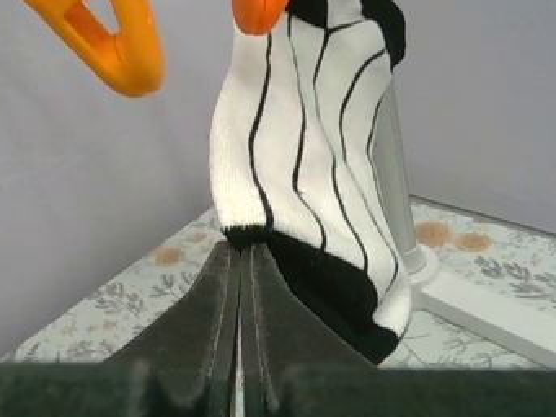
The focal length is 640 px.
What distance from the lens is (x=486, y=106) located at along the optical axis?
574mm

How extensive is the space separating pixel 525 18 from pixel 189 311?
1.601ft

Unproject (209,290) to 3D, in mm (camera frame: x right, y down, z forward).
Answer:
(-12, 14, 109)

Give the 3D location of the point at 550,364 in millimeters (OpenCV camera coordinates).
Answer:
(183, 105, 445)

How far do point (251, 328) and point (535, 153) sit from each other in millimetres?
526

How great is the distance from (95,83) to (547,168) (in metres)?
0.424

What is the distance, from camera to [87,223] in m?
0.643

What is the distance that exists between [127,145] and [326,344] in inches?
23.62

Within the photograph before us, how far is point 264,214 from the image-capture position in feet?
0.463

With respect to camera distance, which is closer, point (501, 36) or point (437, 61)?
point (501, 36)

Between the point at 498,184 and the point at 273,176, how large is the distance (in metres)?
0.501

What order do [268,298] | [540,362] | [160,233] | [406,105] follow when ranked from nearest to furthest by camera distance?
[268,298]
[540,362]
[406,105]
[160,233]

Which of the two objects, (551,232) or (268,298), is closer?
(268,298)

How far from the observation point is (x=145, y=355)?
8.1 centimetres

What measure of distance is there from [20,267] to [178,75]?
258mm

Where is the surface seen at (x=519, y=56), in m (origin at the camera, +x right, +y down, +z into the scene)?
(0.198, -0.125, 0.528)

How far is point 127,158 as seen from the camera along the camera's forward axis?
0.663 m

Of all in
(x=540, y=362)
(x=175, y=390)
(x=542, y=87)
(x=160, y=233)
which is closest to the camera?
(x=175, y=390)

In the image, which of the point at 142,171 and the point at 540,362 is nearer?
the point at 540,362

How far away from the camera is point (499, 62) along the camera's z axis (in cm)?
54.3

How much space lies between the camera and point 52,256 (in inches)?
24.51

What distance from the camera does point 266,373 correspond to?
2.96 inches

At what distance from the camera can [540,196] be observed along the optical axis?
58.2cm
